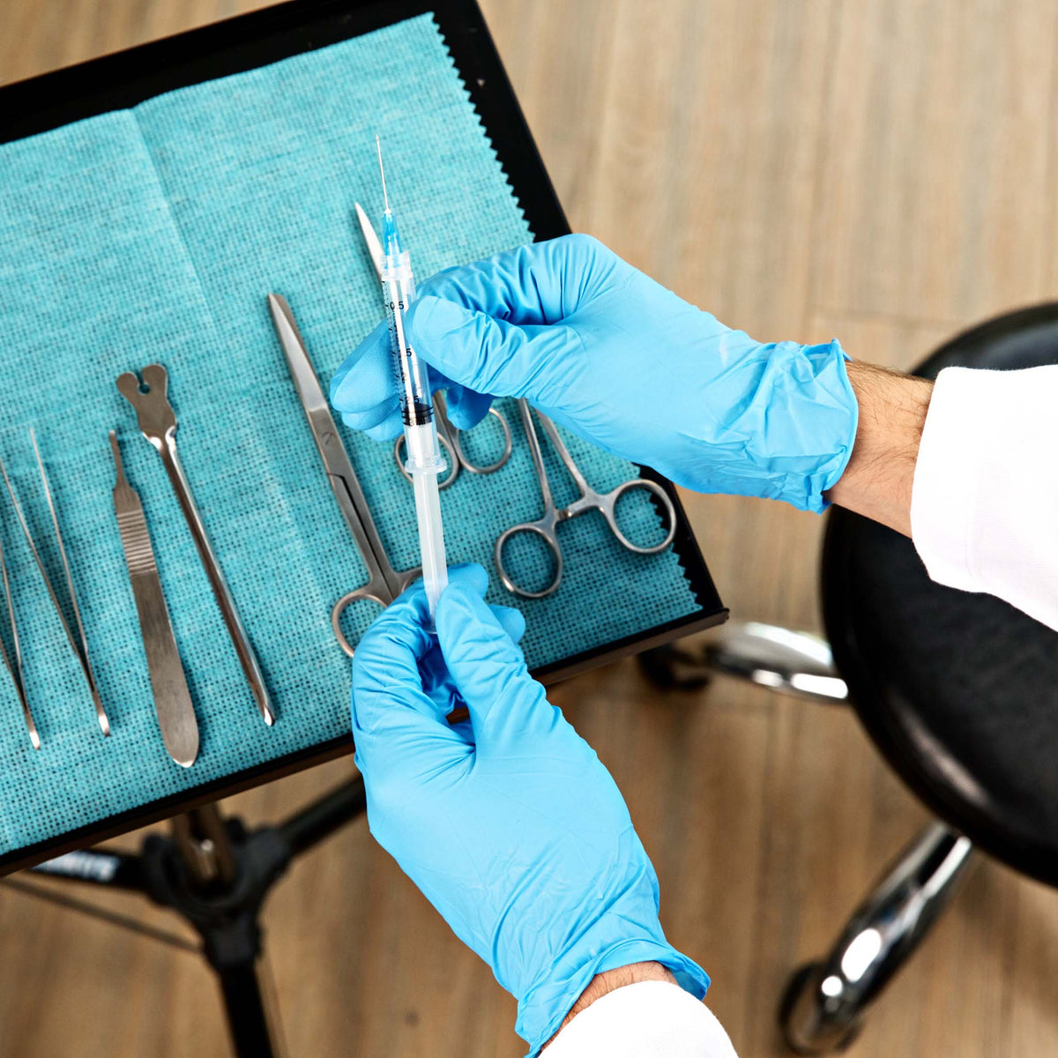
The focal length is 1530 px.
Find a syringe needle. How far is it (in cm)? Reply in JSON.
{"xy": [382, 170], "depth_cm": 63.2}
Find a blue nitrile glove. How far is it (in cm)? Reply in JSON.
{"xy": [619, 370], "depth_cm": 60.5}
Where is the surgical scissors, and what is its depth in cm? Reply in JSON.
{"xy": [338, 475], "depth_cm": 62.4}
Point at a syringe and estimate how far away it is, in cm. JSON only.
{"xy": [413, 403], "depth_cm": 57.5}
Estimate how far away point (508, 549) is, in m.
0.631
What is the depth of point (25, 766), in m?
0.602
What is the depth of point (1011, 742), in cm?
64.3
